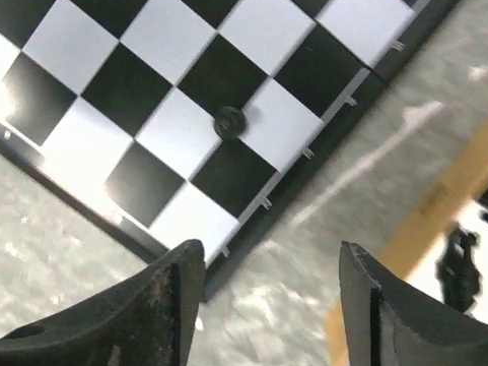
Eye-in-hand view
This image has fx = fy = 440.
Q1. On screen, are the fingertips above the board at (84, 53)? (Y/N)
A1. N

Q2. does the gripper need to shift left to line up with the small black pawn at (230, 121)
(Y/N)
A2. Y

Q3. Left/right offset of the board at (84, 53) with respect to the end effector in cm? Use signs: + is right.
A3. -8.8

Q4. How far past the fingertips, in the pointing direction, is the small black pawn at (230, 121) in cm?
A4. 7.7

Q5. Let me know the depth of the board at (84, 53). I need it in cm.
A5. 20.0

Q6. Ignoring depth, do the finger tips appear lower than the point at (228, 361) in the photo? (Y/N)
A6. N

